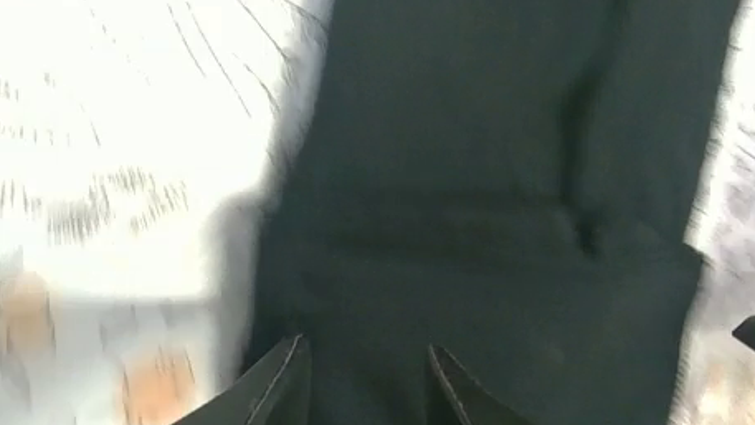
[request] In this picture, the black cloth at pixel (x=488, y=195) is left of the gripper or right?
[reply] Right, that's it.
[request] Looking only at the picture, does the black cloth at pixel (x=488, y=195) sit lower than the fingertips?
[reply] No.
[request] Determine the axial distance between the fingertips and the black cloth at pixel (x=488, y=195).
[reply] The black cloth at pixel (x=488, y=195) is 7.9 centimetres ahead.
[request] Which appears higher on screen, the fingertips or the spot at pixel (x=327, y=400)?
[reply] The fingertips are higher in the picture.
